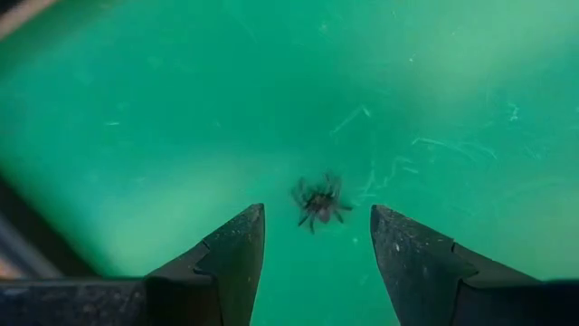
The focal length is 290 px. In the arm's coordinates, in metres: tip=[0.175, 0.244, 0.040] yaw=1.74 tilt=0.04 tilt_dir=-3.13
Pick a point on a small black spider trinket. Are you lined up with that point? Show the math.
Small black spider trinket: at (318, 199)
Where the gripper would land: (311, 177)
Offset right in the picture ≈ 0.004 m
Offset up in the picture ≈ -0.013 m
Picture right, in the arm's axes = (cos(yaw), sin(yaw)) = (cos(1.74), sin(1.74)) = (-0.168, 0.986)
Picture up, in the arm's axes = (-sin(yaw), cos(yaw)) = (-0.986, -0.168)
Move = offset right × picture right + offset up × picture up = 0.004 × (-0.168, 0.986) + (-0.013) × (-0.986, -0.168) = (0.012, 0.006) m
New position = tip + move = (0.175, 0.244) + (0.012, 0.006) = (0.187, 0.250) m
Distance to move = √(0.012² + 0.006²) = 0.013 m
Lined up (within 0.02 m)? 0.013 < 0.02, so yes
